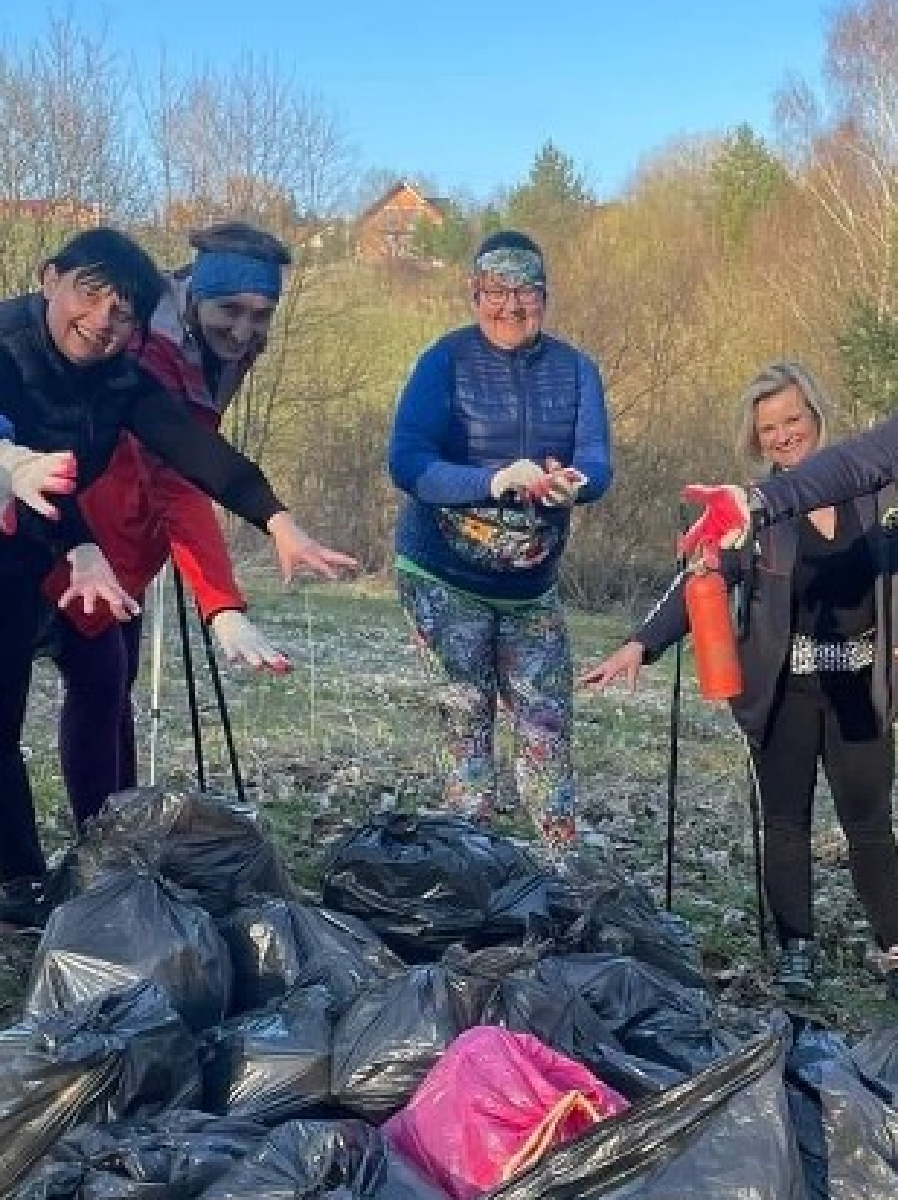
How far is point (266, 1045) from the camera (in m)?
3.510
